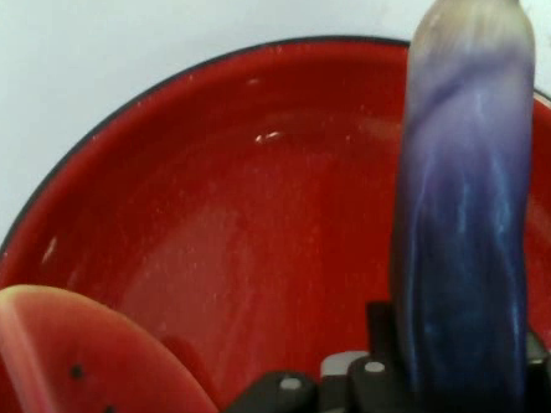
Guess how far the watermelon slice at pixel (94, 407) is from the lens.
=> 213 millimetres
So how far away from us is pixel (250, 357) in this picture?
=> 274 millimetres
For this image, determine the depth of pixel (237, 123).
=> 283 millimetres
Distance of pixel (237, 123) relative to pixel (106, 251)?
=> 69 millimetres
